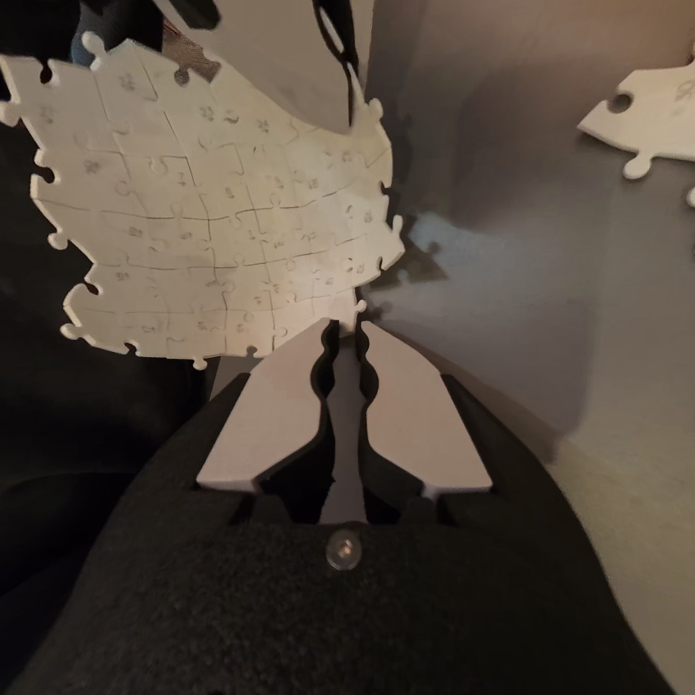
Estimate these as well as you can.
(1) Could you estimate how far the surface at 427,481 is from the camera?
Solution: It's 0.064 metres away.
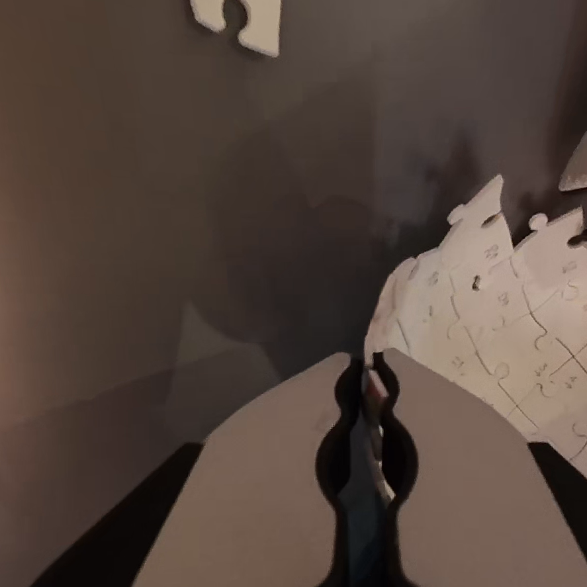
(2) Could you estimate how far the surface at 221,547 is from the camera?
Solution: It's 0.072 metres away.
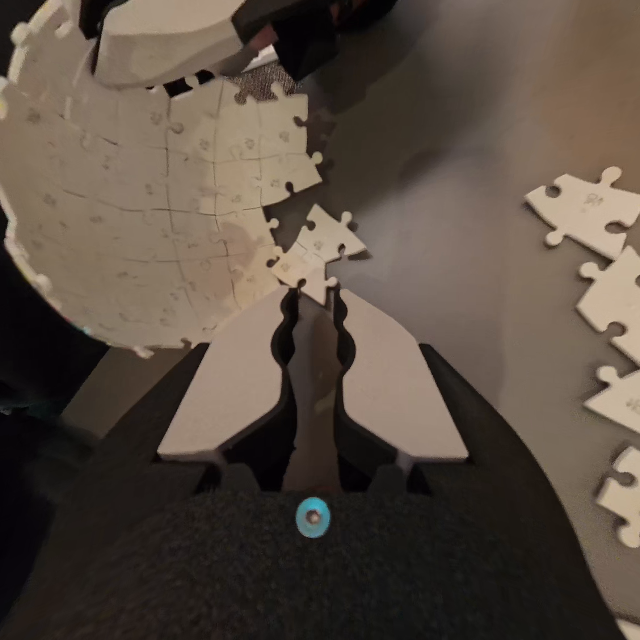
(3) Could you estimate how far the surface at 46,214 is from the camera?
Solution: It's 0.103 metres away.
